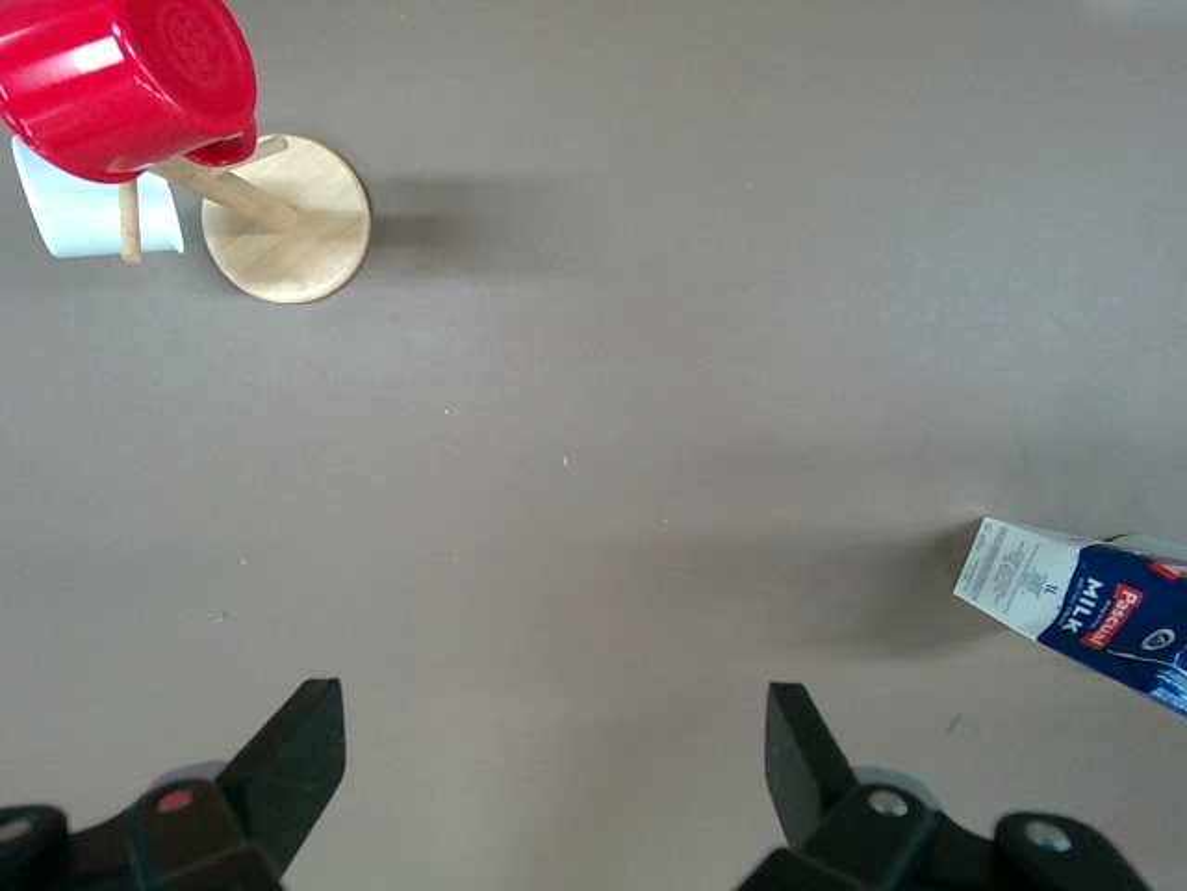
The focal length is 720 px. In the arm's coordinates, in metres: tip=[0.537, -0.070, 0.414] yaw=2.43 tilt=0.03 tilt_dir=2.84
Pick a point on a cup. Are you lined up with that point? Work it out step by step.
Cup: at (76, 212)
Where the gripper would land: (574, 490)
Gap right in the picture ~ -0.268 m
Gap up in the picture ~ 0.181 m
Picture right, in the arm's axes = (cos(yaw), sin(yaw)) = (cos(2.43), sin(2.43)) = (-0.757, 0.653)
Picture up, in the arm's axes = (-sin(yaw), cos(yaw)) = (-0.653, -0.757)
Move = gap right * picture right + gap up * picture up = -0.268 * (-0.757, 0.653) + 0.181 * (-0.653, -0.757) = (0.085, -0.312) m
New position = tip + move = (0.537, -0.070) + (0.085, -0.312) = (0.622, -0.382) m
Length of the move = sqrt(0.085**2 + (-0.312)**2) = 0.323 m
Lined up (within 0.02 m)? 0.323 >= 0.02, so no
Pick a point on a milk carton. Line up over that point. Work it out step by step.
Milk carton: at (1102, 602)
Where the gripper would land: (574, 490)
Gap right in the picture ~ 0.343 m
Gap up in the picture ~ -0.062 m
Picture right, in the arm's axes = (cos(yaw), sin(yaw)) = (cos(2.43), sin(2.43)) = (-0.757, 0.653)
Picture up, in the arm's axes = (-sin(yaw), cos(yaw)) = (-0.653, -0.757)
Move = gap right * picture right + gap up * picture up = 0.343 * (-0.757, 0.653) + (-0.062) * (-0.653, -0.757) = (-0.219, 0.271) m
New position = tip + move = (0.537, -0.070) + (-0.219, 0.271) = (0.318, 0.201) m
Length of the move = sqrt((-0.219)**2 + 0.271**2) = 0.348 m
Lined up before moving (within 0.02 m)? 0.348 >= 0.02, so no
